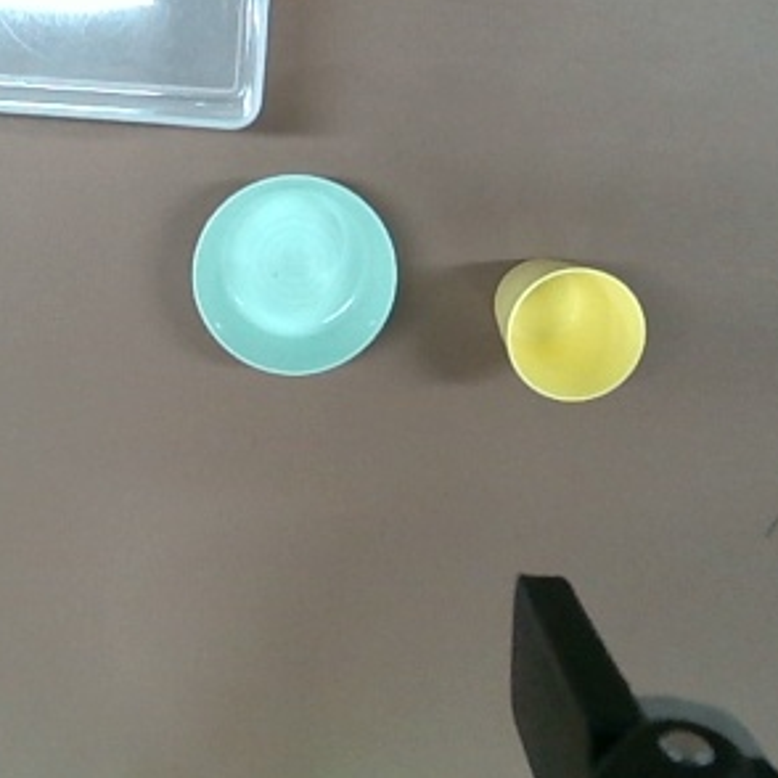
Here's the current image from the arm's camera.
Q: Left or right: which way does the bowl near (295,276) travel to reach the cup in this shot?
A: right
Q: Does the bowl near (295,276) measure over 20 centimeters across? (yes/no)
A: No
